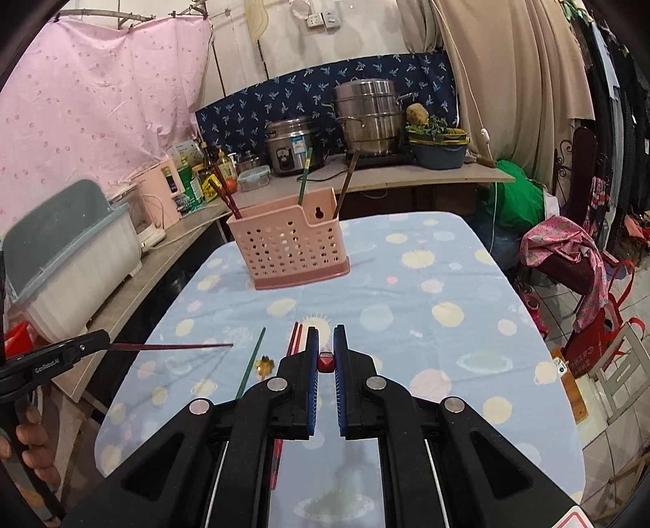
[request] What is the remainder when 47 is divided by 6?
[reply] The remainder is 5.
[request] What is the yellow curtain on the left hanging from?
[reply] The curtain on the left is pink; it hangs from a rod.
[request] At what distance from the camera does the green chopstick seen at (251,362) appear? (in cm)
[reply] 33.2 centimeters.
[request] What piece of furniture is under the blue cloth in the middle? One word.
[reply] Table
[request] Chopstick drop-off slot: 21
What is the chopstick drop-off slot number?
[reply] The chopstick drop-off slot is number 21.
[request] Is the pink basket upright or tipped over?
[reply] The pink basket is standing upright.
